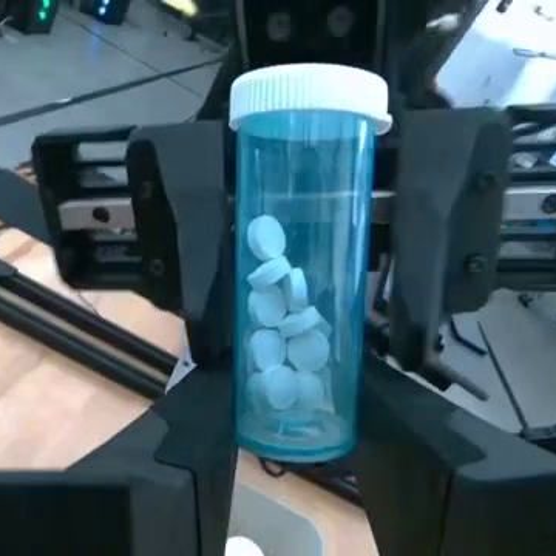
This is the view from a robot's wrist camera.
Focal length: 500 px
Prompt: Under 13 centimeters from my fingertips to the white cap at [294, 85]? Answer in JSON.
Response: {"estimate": true}

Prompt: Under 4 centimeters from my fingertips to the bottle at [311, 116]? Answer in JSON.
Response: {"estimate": false}

